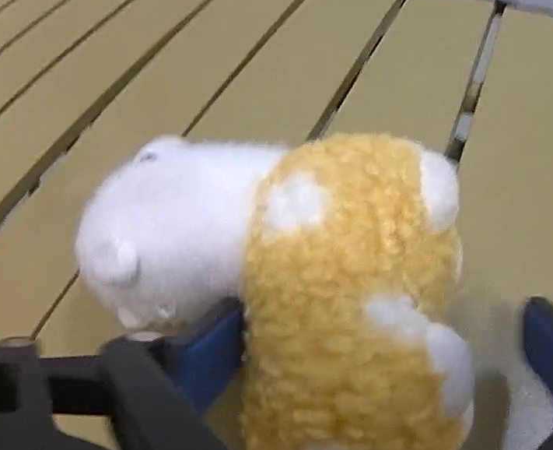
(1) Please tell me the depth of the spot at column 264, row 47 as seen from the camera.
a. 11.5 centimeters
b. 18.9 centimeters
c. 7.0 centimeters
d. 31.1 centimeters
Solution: d.
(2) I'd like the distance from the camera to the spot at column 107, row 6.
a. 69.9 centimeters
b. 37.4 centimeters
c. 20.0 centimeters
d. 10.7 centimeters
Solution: b.
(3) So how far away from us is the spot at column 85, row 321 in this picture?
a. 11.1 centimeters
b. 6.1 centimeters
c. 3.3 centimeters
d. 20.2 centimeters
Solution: d.
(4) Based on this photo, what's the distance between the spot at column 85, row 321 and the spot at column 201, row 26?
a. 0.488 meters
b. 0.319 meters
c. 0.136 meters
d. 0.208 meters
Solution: d.
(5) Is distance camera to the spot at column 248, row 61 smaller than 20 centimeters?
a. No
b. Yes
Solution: a.
